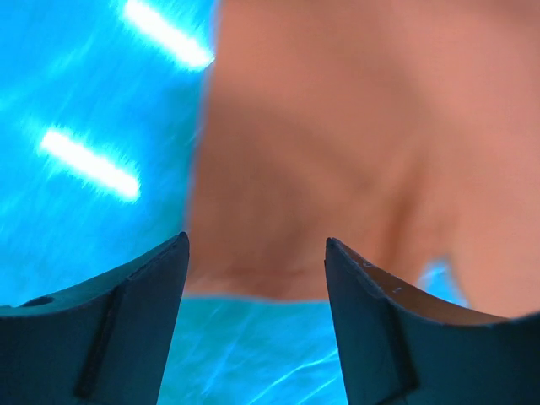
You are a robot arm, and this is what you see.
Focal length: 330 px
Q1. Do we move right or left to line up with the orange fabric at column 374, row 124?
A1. right

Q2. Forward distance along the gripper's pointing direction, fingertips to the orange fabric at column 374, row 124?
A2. about 7 centimetres

